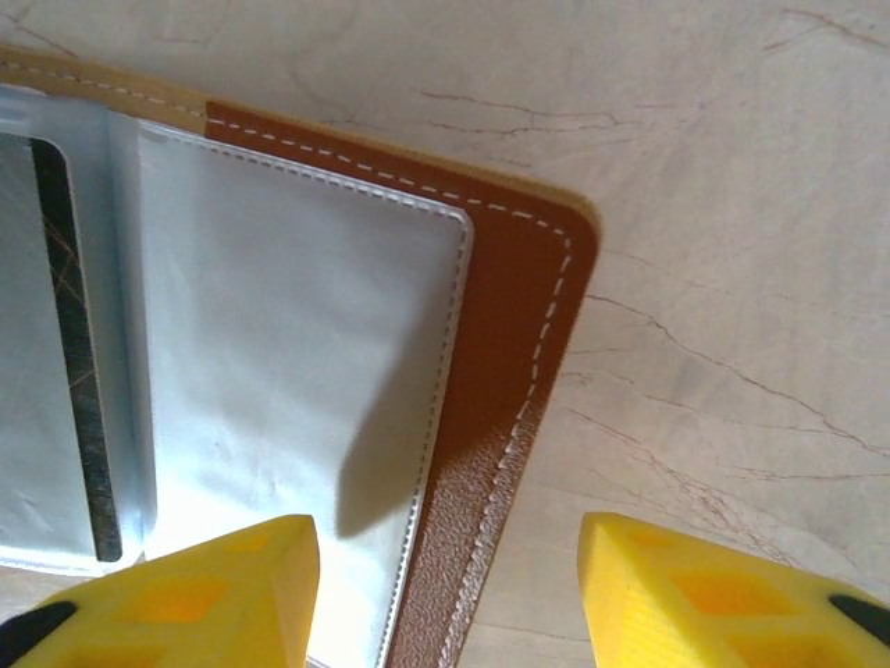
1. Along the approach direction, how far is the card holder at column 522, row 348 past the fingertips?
13 millimeters
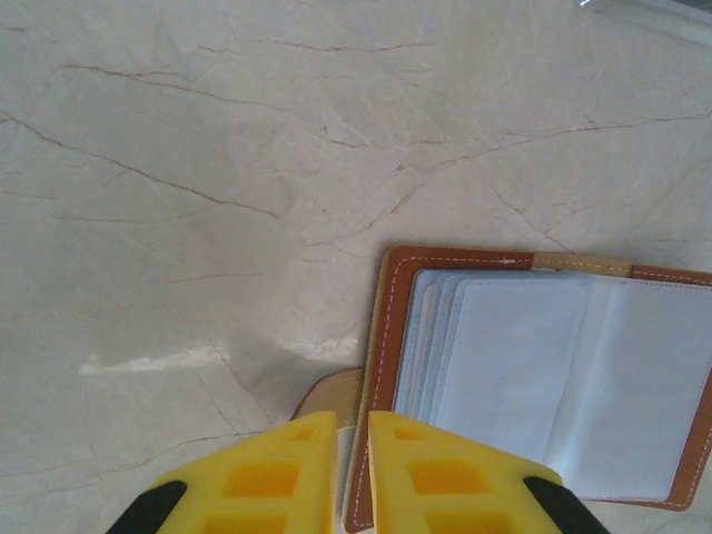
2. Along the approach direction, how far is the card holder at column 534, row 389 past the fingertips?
51 millimeters
